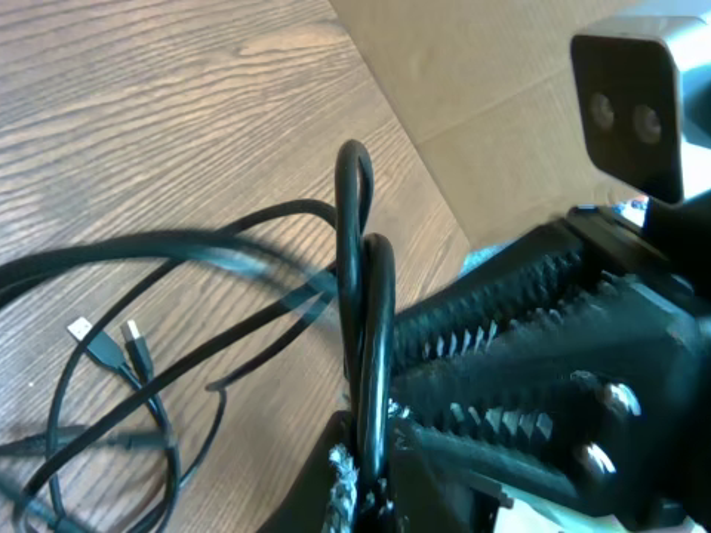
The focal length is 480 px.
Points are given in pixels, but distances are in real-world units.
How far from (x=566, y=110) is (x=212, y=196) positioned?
1.642 ft

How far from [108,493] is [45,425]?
0.06m

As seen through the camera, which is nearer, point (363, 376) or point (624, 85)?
point (363, 376)

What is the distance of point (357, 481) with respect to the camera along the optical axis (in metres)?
0.07

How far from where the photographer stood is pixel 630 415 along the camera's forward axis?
11.3cm

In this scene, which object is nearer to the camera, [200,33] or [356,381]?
[356,381]

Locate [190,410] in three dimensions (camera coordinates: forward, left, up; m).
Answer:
(0.370, 0.125, -0.110)

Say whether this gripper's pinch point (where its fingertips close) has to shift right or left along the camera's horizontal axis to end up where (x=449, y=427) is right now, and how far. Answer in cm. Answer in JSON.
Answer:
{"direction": "right", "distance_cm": 2.1}

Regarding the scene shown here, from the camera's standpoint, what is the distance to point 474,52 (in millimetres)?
668

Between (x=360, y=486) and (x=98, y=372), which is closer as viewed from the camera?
(x=360, y=486)

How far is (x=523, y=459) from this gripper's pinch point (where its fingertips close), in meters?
0.05

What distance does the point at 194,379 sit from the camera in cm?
37.9

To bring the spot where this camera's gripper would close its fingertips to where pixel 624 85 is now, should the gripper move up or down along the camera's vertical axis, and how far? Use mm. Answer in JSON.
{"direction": "up", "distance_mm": 78}

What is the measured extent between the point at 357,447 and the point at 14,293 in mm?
312

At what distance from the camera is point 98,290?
0.34 m

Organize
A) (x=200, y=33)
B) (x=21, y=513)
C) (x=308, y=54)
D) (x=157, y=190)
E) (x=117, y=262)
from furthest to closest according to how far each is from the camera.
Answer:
(x=308, y=54) > (x=200, y=33) > (x=157, y=190) > (x=117, y=262) > (x=21, y=513)

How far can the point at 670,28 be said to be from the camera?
98 mm

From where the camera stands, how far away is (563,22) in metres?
0.60

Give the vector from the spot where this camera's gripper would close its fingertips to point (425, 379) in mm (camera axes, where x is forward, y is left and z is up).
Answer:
(21, -14, 7)

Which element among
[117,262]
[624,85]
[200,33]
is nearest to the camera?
[624,85]

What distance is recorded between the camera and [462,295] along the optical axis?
0.14 m

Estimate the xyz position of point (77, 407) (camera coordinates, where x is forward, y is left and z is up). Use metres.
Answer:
(0.314, 0.177, -0.091)

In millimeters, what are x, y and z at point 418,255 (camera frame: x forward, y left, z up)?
(689, -91, 16)

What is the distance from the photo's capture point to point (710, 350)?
0.10m

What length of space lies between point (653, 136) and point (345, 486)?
0.10m

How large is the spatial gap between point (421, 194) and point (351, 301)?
26.65 inches

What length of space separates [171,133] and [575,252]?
384mm
